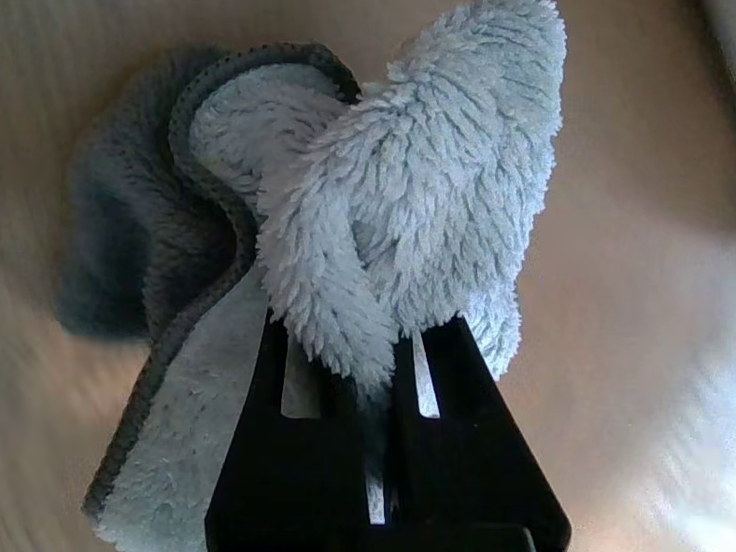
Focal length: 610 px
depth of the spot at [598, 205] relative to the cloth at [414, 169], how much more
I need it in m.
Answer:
Approx. 0.187m.
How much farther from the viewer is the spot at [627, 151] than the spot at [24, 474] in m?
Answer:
Approx. 0.120m.
